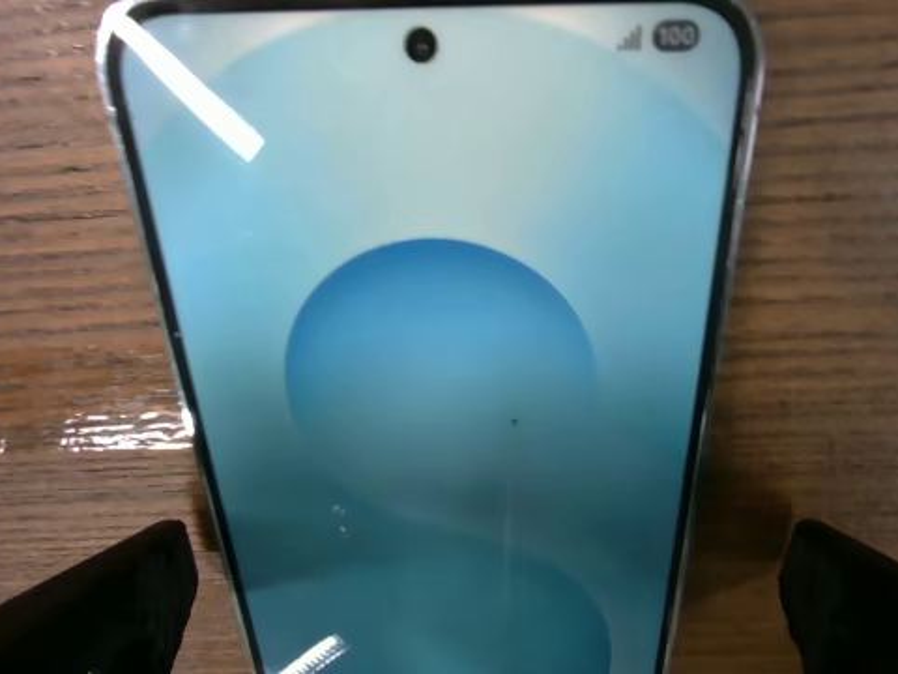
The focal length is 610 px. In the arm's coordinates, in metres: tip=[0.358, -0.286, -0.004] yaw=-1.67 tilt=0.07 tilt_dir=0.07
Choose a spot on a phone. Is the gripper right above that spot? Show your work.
Phone: pixel (440, 176)
Where the gripper would land: (487, 551)
Error right in the image ≈ -0.006 m
Error up in the image ≈ 0.058 m
Image right, in the arm's axes = (cos(yaw), sin(yaw)) = (cos(-1.67), sin(-1.67)) = (-0.099, -0.995)
Image up, in the arm's axes = (-sin(yaw), cos(yaw)) = (0.995, -0.099)
Move = error right · image right + error up · image up = -0.006 · (-0.099, -0.995) + 0.058 · (0.995, -0.099) = (0.058, 0.000) m
Target = tip + move = (0.358, -0.286) + (0.058, 0.000) = (0.416, -0.286) m
Length of the move = √(0.058² + 0.000²) = 0.058 m
Lined up (within 0.02 m)? 0.058 ≥ 0.02, so no
